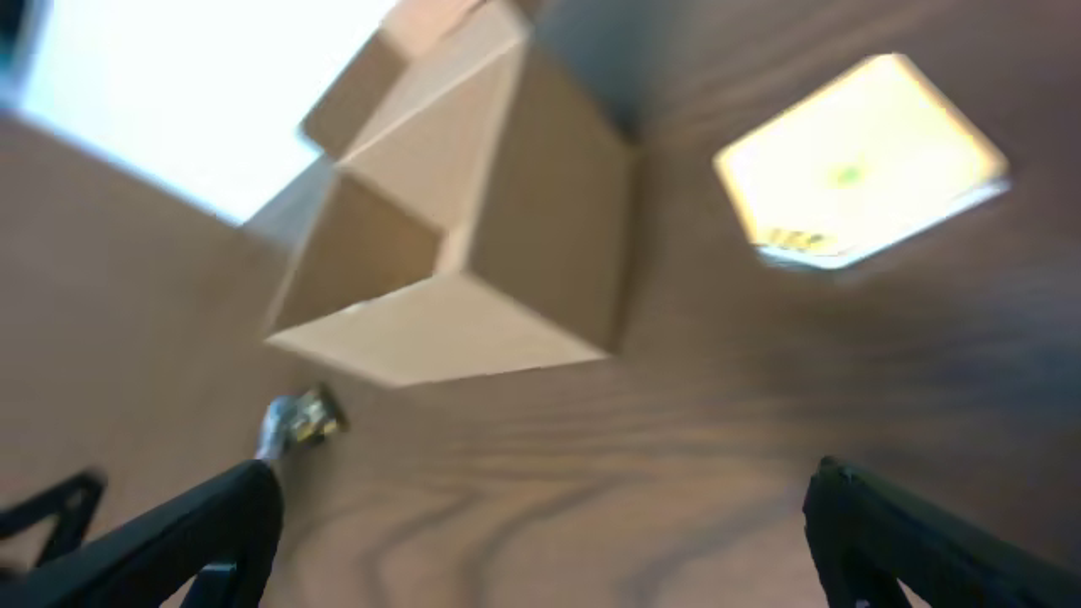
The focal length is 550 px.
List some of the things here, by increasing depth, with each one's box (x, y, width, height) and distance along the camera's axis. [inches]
yellow square box: [714, 54, 294, 215], 8.1 in
open cardboard box: [269, 2, 363, 385], 8.7 in
open cardboard box: [301, 0, 241, 159], 16.1 in

